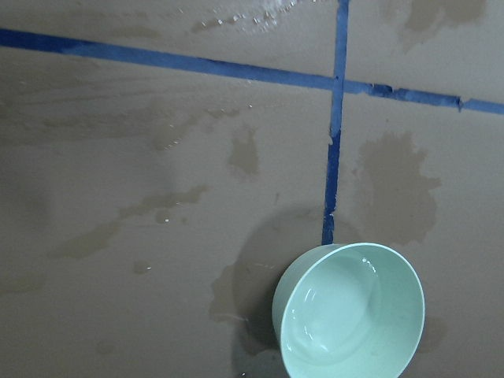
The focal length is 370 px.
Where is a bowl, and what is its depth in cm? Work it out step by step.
Location: (349, 303)
Opposite edges: (272, 310), (424, 310)
Size in pixels = 424 - 272 = 152 px
Actual size: about 11.8 cm
Distance from the camera = focal length * actual size / size in pixels = 370 * 11.8 / 152 = 28.7 cm
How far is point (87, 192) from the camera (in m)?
0.241
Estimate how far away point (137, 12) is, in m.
0.240
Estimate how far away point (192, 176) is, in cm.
26.1
